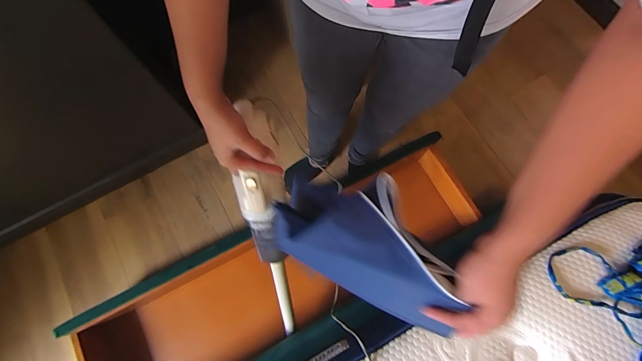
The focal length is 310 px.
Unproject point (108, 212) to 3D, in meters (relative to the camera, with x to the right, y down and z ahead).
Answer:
(-0.734, 0.109, 1.067)

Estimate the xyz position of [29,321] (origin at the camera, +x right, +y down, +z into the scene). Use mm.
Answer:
(-884, 429, 939)

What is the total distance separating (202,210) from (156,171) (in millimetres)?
219

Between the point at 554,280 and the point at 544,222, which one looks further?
the point at 554,280

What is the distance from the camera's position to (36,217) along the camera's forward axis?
3.096ft

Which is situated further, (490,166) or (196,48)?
(490,166)

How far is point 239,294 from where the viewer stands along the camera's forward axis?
35.62 inches

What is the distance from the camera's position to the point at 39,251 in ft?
3.262

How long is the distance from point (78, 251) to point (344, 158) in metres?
0.980

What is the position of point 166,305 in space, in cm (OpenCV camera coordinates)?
(-43.4, 35.3, 86.8)

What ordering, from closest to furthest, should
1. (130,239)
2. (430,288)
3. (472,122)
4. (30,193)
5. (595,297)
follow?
1. (430,288)
2. (595,297)
3. (30,193)
4. (130,239)
5. (472,122)

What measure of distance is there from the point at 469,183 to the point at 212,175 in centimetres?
91.8

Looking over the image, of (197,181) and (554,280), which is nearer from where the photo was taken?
(554,280)

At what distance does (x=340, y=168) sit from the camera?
3.890 ft

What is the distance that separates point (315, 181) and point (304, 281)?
35.1 centimetres

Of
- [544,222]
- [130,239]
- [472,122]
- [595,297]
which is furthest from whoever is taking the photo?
[472,122]

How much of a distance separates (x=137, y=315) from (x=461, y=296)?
0.906 metres

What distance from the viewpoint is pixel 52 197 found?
91.1 cm

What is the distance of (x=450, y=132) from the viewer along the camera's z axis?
113.4 cm

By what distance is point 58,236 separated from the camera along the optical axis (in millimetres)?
1031

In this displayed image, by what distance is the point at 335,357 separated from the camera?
1.980 ft

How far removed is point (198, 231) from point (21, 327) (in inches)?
22.05

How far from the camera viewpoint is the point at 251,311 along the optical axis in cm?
88.0
